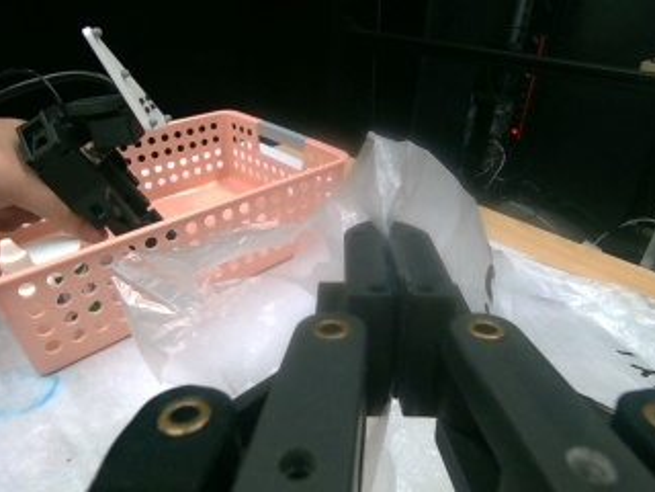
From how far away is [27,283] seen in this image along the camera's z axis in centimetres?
25.7

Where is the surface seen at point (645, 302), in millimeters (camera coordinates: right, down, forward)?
(257, 45, 345)

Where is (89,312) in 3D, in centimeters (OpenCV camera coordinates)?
(-15.2, 4.3, 29.0)

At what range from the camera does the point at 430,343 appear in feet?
0.259

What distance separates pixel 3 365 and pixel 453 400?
1.087 ft

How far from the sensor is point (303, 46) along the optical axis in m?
1.387

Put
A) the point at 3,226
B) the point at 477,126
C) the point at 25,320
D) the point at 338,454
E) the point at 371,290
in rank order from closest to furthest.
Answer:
the point at 338,454, the point at 371,290, the point at 25,320, the point at 3,226, the point at 477,126

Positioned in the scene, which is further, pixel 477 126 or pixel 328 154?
pixel 477 126

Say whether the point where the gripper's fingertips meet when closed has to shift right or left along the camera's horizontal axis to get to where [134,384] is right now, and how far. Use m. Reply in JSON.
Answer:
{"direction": "left", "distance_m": 0.136}

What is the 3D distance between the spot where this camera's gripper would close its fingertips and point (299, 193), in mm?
273

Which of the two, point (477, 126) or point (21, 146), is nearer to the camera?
point (21, 146)

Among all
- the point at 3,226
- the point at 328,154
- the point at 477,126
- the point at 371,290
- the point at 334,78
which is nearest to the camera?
the point at 371,290

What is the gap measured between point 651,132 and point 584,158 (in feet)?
0.878

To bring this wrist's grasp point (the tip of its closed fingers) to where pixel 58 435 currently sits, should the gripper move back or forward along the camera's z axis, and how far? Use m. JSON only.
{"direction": "forward", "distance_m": 0.144}

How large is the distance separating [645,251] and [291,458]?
1767 millimetres

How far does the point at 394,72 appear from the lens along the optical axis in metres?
1.424

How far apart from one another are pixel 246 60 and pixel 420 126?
2.051 feet

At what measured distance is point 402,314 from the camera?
80 mm

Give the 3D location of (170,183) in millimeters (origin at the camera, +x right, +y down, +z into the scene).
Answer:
(-175, -70, 506)

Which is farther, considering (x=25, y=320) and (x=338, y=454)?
(x=25, y=320)

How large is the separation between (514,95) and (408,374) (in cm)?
201.9

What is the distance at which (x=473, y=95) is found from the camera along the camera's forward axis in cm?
175.9

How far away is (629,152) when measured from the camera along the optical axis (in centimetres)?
149.4

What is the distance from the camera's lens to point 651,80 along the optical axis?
2.777ft

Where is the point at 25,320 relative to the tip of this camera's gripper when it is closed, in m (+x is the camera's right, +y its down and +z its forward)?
(-0.190, 0.035, 0.154)

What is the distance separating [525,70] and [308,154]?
779mm

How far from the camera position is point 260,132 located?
49.1cm
